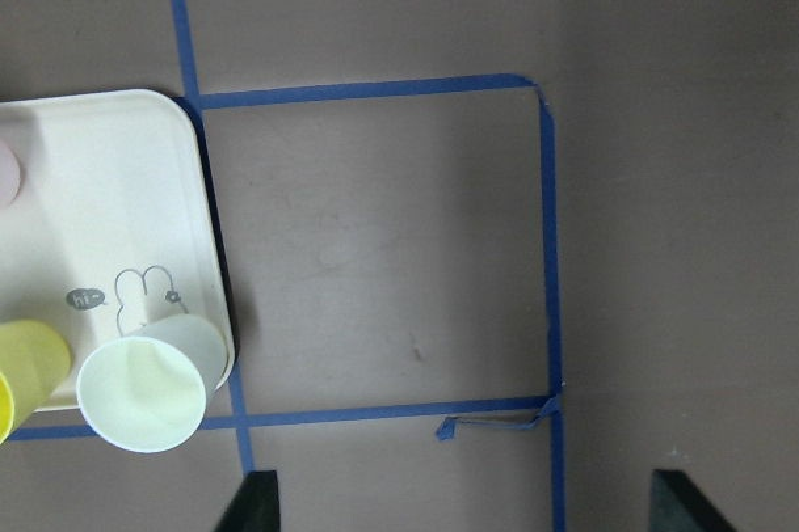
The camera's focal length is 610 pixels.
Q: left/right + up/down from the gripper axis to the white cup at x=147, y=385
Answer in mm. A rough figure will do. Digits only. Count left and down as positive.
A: [+210, +59]
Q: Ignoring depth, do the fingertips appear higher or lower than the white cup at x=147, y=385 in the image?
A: lower
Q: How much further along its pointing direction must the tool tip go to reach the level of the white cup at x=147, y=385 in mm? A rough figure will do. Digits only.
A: 266
